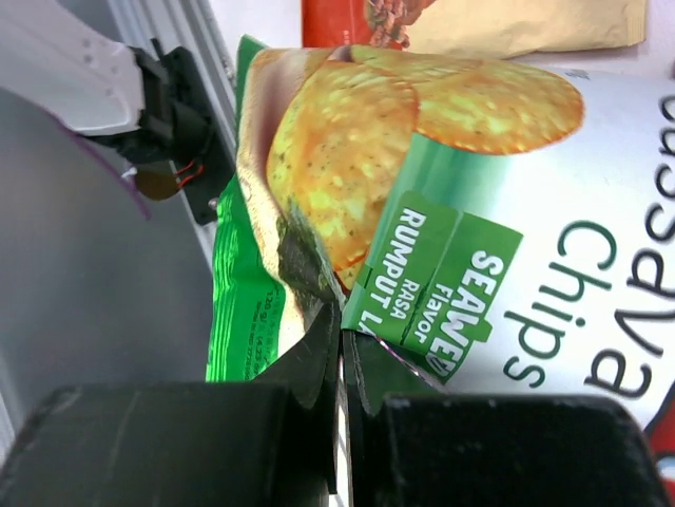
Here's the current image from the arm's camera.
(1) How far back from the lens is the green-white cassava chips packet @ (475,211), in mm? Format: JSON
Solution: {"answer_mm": 99}
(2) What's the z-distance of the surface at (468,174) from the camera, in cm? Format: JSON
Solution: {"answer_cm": 9.9}
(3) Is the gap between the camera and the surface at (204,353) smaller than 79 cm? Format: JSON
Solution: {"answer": true}
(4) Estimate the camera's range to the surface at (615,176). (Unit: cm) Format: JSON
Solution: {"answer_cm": 9.9}
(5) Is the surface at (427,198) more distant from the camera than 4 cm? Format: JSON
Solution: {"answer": true}
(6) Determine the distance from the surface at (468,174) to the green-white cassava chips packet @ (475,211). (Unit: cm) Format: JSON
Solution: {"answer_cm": 0.9}
